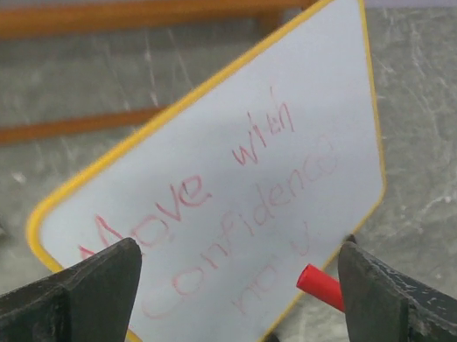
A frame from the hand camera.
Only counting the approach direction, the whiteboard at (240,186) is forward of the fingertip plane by 5.3in.
